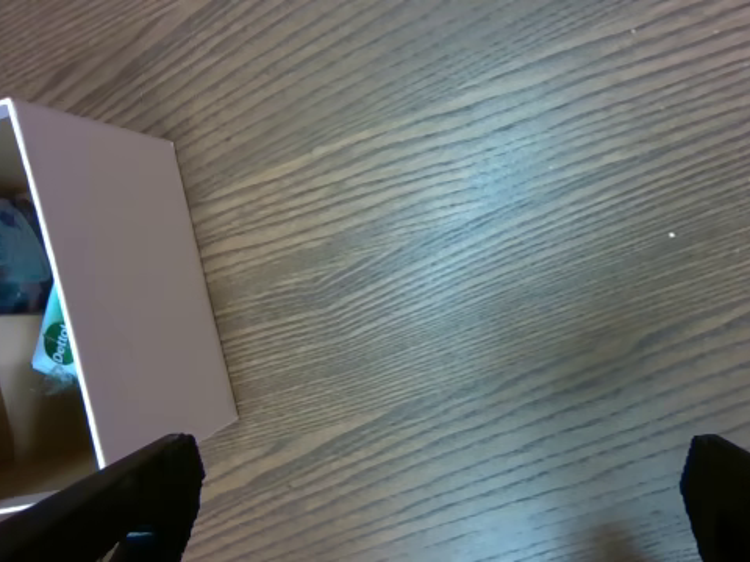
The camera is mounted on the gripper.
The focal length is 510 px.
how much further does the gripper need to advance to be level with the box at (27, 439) Around 207 mm
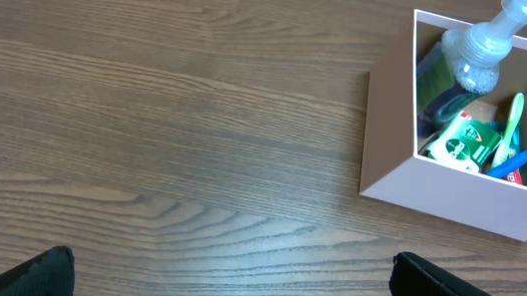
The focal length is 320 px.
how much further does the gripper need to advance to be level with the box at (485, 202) Around 174 mm
